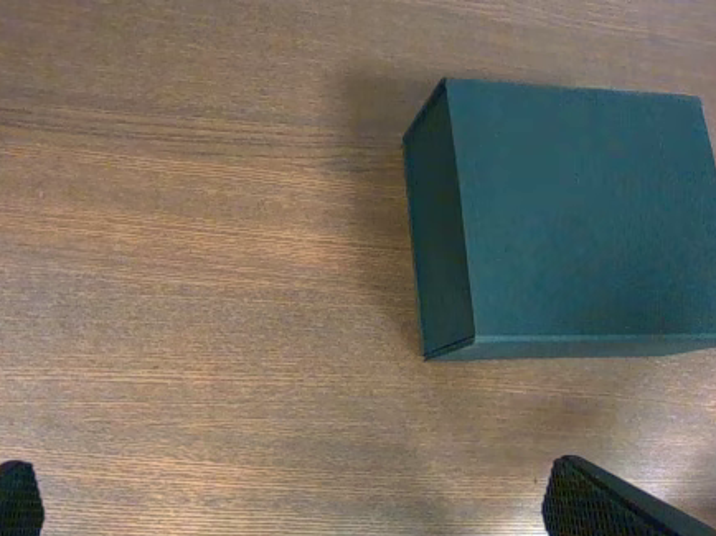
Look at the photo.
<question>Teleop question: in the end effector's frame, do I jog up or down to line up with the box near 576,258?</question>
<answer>Down.</answer>
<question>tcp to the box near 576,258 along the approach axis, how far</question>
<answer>24.9cm.</answer>
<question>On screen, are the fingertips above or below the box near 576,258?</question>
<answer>Below.</answer>
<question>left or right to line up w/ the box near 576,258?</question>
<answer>Right.</answer>
